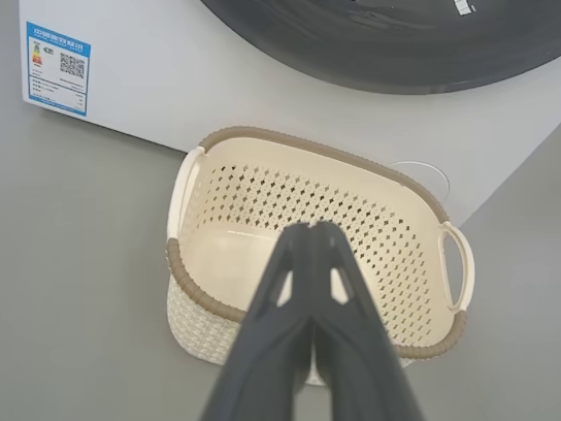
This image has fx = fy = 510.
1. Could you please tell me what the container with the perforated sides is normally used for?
It is normally used for holding or carrying laundry.
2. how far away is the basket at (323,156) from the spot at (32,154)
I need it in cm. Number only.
30.9
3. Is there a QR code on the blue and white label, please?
Yes, there is.
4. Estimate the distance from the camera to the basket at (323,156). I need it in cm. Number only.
51.9
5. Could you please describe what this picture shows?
A dark gripper reaches over an empty cream-colored basket with a brown rim, which sits on a grey floor beside a white appliance with a dark round door.
